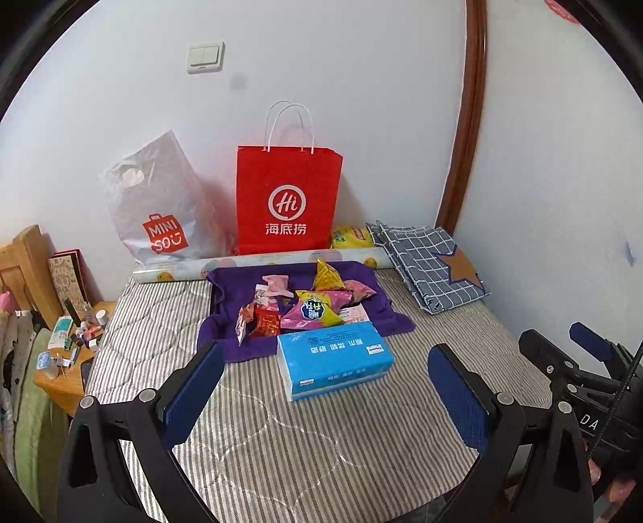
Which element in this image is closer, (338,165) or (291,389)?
(291,389)

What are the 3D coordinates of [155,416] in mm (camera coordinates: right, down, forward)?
(-53, 45, 54)

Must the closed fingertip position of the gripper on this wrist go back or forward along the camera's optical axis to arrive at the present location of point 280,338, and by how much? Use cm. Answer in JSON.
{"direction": "forward", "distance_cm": 21.5}

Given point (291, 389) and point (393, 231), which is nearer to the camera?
point (291, 389)

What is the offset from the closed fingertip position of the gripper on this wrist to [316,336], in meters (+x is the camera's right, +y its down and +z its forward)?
(-0.014, 0.057, 0.222)

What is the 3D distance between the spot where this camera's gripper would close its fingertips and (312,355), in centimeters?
20.9

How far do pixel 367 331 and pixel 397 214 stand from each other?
52.8 cm

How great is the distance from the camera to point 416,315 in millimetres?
513

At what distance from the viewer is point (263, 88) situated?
0.468 m

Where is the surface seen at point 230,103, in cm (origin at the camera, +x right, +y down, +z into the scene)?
(-23.3, -41.5, 46.6)

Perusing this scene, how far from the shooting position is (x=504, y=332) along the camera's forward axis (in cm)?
49.0

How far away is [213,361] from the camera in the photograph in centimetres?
9.4

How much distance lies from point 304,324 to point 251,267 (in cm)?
19.5

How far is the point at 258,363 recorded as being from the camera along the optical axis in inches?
14.33

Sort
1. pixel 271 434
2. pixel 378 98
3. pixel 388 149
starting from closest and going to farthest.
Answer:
1. pixel 271 434
2. pixel 378 98
3. pixel 388 149

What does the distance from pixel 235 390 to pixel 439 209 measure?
84.5 centimetres

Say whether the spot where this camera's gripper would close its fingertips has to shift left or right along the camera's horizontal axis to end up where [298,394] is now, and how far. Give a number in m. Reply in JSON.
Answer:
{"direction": "left", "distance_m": 0.038}

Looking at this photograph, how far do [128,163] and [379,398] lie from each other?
590mm

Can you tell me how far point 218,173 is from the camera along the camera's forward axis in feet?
1.831

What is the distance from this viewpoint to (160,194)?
0.383m

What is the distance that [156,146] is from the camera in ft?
1.046

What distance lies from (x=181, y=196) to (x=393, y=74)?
2.097ft

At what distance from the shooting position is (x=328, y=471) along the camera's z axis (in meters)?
0.235

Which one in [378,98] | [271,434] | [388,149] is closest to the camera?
[271,434]

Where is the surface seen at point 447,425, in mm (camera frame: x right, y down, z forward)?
(186, 233, 297)

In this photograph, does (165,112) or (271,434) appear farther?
(165,112)

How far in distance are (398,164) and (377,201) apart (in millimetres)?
137
